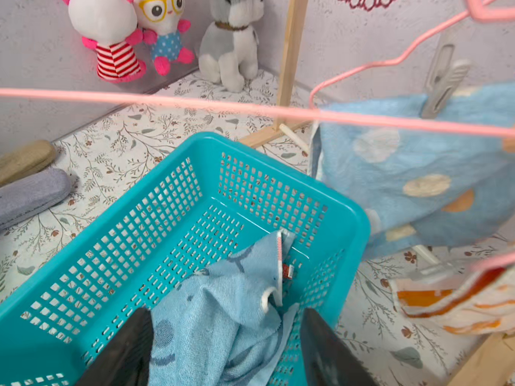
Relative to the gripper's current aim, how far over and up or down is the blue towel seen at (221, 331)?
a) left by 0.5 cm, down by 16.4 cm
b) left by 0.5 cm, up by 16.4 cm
a
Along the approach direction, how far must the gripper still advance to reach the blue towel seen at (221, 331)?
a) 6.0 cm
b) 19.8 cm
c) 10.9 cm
c
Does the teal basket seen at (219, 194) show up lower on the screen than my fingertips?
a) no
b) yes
a
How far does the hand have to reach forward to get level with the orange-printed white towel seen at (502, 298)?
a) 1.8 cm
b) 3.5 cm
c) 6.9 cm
c
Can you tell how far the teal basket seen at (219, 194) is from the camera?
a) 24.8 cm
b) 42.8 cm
b
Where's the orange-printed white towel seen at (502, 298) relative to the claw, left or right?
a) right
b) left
a
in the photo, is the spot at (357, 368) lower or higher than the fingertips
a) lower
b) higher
a
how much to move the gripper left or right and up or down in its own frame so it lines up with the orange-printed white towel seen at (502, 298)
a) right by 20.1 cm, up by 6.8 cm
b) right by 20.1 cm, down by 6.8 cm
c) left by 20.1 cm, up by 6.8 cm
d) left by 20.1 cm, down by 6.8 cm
b
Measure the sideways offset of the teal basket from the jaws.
left by 1.3 cm
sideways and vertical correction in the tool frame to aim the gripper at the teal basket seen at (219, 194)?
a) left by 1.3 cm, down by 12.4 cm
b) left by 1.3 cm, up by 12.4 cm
a
